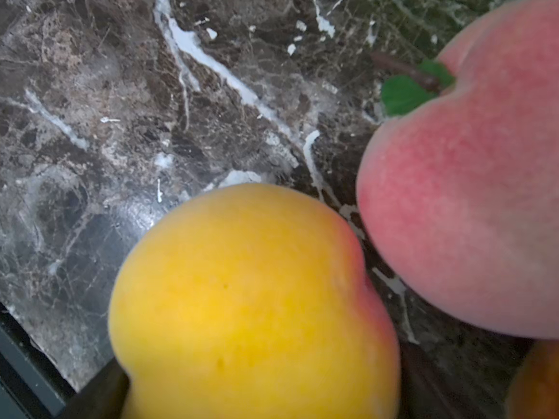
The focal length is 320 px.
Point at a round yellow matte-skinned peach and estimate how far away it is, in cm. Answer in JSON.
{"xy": [255, 344], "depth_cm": 6.8}
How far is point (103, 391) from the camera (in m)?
0.074
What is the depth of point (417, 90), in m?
0.093
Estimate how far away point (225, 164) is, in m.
0.146
